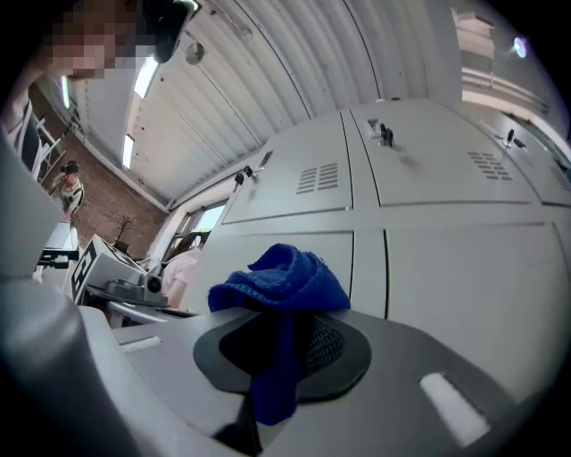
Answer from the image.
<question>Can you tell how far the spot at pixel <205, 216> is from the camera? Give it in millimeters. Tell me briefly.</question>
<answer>2358 mm.</answer>
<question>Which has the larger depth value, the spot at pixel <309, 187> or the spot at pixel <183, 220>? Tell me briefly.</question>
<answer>Looks like the spot at pixel <183, 220>.</answer>
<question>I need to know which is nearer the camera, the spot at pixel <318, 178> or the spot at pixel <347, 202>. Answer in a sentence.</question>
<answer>The closer one is the spot at pixel <347, 202>.</answer>
